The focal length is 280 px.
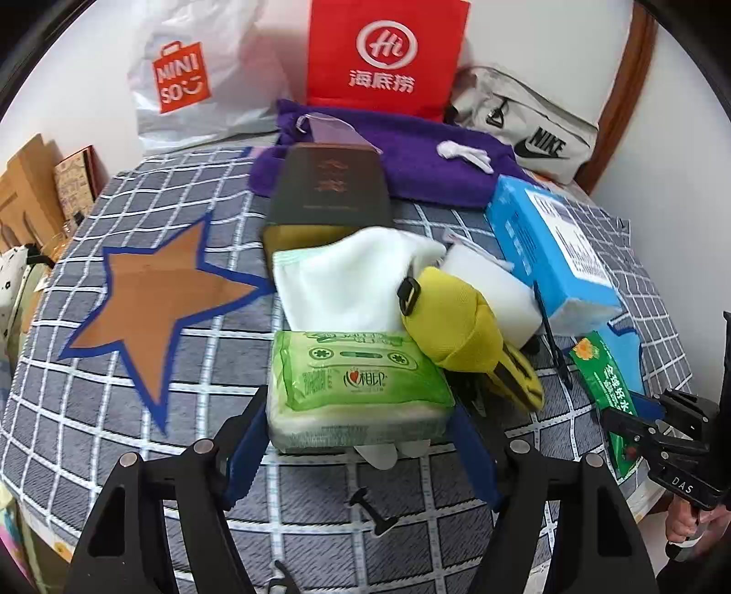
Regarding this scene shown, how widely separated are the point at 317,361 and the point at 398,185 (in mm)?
211

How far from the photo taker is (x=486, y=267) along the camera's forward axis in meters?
0.177

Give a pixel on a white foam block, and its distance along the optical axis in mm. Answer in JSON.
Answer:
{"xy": [494, 283], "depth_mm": 172}

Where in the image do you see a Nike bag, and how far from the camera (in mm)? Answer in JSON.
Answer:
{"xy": [530, 128], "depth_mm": 342}

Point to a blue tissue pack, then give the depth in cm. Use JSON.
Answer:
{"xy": [553, 246], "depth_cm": 18.3}

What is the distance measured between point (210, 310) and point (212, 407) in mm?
70

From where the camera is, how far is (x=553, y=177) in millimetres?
421

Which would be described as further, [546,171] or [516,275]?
[546,171]

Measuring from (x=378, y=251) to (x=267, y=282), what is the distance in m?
0.093

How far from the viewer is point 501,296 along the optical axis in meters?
0.170

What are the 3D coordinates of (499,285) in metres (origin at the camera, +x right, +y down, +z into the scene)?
(0.093, -0.021, 0.172)

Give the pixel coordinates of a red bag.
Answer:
(384, 55)

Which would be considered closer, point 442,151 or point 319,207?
point 319,207

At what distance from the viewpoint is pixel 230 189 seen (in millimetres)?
253

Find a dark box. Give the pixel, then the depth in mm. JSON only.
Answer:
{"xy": [329, 192], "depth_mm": 162}

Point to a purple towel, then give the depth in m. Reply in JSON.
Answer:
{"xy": [411, 155], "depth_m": 0.336}

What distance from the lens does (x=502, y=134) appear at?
36.4 centimetres

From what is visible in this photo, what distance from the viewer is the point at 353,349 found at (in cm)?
11.4

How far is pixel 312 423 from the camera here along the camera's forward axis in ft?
0.300

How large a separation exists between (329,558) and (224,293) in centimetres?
18.3

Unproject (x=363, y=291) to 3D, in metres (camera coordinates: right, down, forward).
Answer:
(0.001, -0.013, 0.141)

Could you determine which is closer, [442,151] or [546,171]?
[442,151]

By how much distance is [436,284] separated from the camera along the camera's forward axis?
4.30 inches
